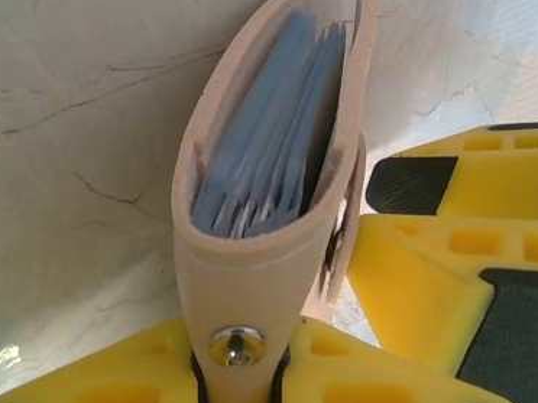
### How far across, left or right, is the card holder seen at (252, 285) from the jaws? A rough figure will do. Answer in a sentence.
With respect to the gripper tips, the lateral displacement of the card holder seen at (252, 285) is 1 millimetre to the right.

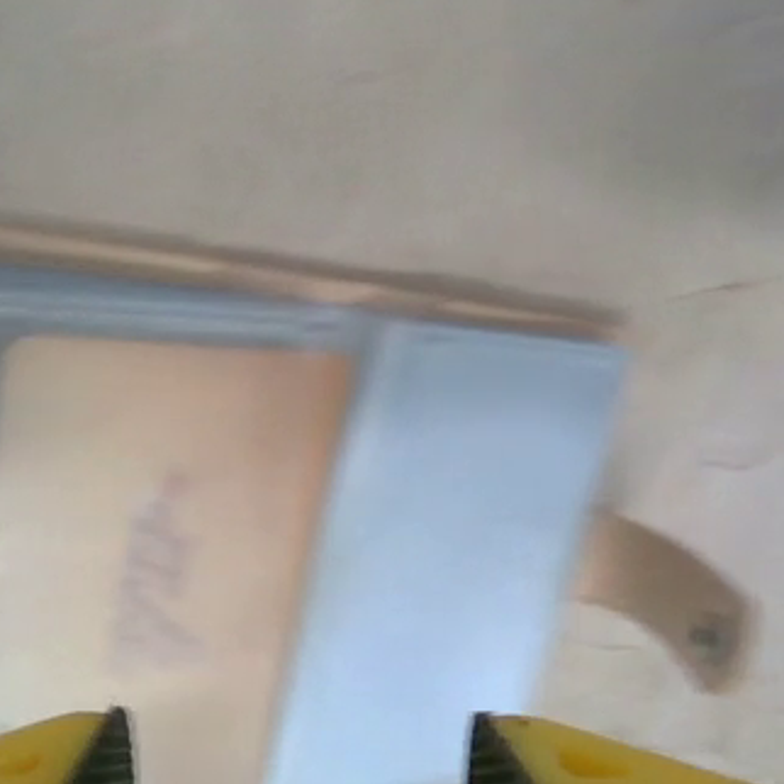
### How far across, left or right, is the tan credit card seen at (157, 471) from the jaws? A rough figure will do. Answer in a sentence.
With respect to the gripper tips, the lateral displacement of the tan credit card seen at (157, 471) is 20 millimetres to the left.

